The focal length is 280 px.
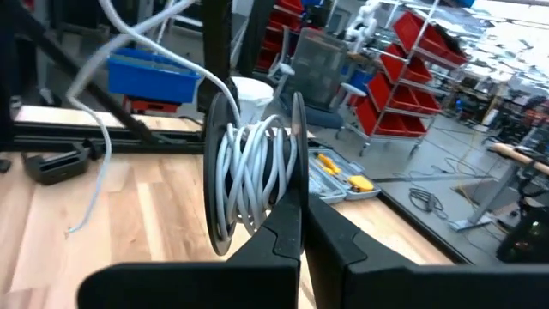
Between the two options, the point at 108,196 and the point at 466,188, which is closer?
the point at 108,196

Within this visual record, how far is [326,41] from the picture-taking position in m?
2.478

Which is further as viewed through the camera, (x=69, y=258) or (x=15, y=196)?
(x=15, y=196)

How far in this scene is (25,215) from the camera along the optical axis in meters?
0.347

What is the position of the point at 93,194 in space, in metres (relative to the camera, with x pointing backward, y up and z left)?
(-0.413, -0.057, 0.274)

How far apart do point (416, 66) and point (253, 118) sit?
7.127 ft

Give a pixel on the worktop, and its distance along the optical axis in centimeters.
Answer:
[77, 224], 36.1 centimeters

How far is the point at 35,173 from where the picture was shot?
0.392 metres

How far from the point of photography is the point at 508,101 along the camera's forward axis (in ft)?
15.588

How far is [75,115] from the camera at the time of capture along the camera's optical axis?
57.8 cm

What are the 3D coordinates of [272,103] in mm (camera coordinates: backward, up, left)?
(-2352, 445, 30)

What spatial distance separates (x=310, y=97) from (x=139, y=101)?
1386 mm

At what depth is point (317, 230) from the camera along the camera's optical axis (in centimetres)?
7.6

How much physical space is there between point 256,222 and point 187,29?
5160 mm

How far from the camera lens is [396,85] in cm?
294.0

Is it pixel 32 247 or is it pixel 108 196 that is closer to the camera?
pixel 32 247

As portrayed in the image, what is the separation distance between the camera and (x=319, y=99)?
250.1 cm

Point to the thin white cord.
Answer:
(249, 172)

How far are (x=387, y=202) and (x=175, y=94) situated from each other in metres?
1.619
